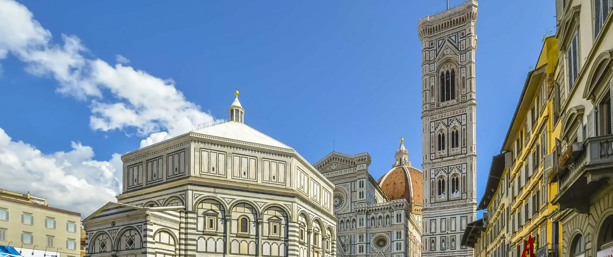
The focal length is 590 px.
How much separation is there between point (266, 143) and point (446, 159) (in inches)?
1447

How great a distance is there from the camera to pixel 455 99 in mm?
73812

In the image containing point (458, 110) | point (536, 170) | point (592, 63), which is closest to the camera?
point (592, 63)

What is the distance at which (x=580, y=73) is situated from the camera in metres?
13.6

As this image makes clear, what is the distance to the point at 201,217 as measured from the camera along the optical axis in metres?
37.1

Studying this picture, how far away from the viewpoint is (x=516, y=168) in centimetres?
2634

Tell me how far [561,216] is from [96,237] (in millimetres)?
28288

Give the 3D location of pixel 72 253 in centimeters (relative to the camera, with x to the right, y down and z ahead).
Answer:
(-2039, 1090, 5128)

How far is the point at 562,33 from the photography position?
51.4 ft

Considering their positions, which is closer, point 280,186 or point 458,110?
point 280,186

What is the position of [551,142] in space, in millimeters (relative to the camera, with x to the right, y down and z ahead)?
(7761, 446, 18609)

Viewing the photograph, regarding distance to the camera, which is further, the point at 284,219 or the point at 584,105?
the point at 284,219

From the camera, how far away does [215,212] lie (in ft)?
124

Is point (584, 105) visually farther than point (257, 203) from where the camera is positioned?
No

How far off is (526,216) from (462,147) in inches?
1944

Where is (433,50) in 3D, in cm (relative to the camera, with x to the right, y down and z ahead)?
(1680, -1024, 7744)

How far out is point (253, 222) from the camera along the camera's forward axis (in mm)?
38875

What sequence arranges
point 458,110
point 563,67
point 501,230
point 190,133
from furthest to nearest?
1. point 458,110
2. point 190,133
3. point 501,230
4. point 563,67

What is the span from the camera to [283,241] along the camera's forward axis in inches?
1566

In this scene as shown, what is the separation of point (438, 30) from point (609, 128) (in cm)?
6753

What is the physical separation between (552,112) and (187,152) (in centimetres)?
2515

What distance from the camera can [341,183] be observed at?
78062 mm

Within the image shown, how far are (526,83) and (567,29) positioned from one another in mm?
6727
